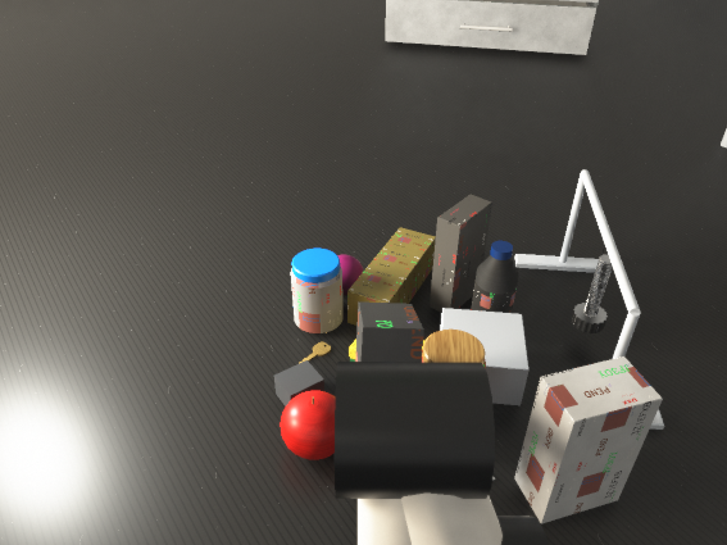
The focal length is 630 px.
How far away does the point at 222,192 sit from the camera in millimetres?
1299

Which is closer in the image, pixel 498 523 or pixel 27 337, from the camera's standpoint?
pixel 498 523

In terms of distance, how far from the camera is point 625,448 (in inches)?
26.00

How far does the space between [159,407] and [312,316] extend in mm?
245

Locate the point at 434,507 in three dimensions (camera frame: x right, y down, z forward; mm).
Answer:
(39, 129, 342)

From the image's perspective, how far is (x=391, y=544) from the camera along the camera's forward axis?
1.178 ft

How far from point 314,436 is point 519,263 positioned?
0.530 metres

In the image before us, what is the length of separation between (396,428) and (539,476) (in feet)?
1.407

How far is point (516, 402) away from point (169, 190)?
836mm

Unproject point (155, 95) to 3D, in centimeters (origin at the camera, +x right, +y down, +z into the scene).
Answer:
(-56.2, -47.8, 171.7)

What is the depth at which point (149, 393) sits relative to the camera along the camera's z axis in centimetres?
86.1

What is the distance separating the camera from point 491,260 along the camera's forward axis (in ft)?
2.910

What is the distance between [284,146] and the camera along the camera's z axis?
147.2 centimetres

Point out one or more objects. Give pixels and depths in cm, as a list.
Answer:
- box [394, 272]: 97.7 cm
- bottle [496, 281]: 88.4 cm
- jar [317, 290]: 90.0 cm
- block [298, 381]: 82.9 cm

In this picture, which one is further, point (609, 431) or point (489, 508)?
point (609, 431)

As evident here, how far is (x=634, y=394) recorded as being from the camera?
0.628 meters

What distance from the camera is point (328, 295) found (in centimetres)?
91.3

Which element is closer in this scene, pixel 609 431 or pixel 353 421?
pixel 353 421
